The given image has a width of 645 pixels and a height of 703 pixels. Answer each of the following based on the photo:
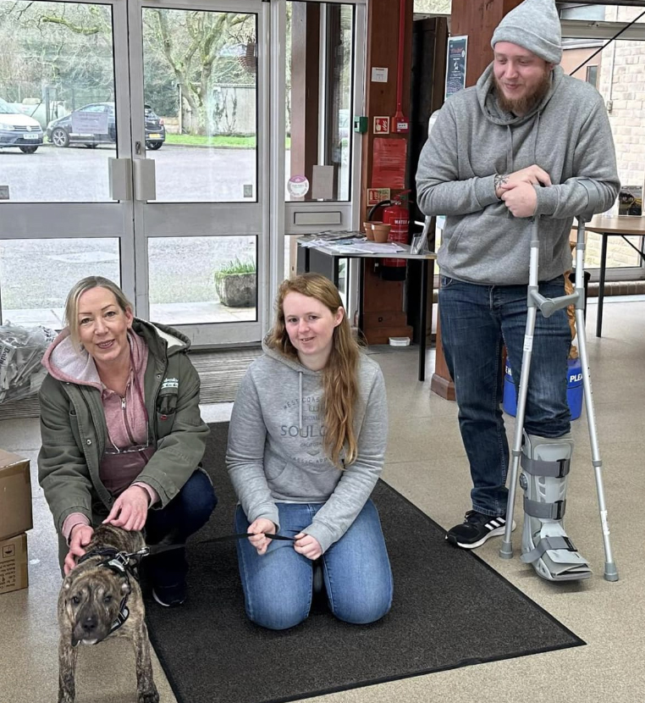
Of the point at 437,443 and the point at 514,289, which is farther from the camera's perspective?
the point at 437,443

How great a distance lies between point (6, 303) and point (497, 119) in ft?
11.2

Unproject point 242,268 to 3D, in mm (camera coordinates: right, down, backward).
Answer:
(-485, -505, -5605)

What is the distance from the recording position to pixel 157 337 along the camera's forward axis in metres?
2.54

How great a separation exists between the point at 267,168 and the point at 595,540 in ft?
10.6

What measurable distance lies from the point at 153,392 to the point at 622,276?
5.78m

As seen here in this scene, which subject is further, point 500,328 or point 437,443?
point 437,443

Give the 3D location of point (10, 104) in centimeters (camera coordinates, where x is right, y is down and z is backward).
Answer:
(-167, -132, -496)

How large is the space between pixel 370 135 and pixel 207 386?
6.07ft

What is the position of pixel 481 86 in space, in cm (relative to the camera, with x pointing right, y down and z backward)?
(46, -76, -266)

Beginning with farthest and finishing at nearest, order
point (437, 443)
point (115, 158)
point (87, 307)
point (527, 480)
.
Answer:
point (115, 158) > point (437, 443) > point (527, 480) > point (87, 307)

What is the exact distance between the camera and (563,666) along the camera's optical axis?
230 cm

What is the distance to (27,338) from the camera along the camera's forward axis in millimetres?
4621

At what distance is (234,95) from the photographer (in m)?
5.36

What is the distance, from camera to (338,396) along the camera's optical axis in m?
2.51

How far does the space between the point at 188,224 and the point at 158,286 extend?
411 mm

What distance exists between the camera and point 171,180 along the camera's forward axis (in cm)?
531

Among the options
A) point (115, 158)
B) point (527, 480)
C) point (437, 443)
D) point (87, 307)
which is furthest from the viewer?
point (115, 158)

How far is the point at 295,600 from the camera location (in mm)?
2420

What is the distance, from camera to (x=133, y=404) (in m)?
2.48

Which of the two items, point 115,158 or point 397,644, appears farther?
point 115,158

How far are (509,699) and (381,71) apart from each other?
4112 millimetres

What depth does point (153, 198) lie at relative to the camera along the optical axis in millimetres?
5238
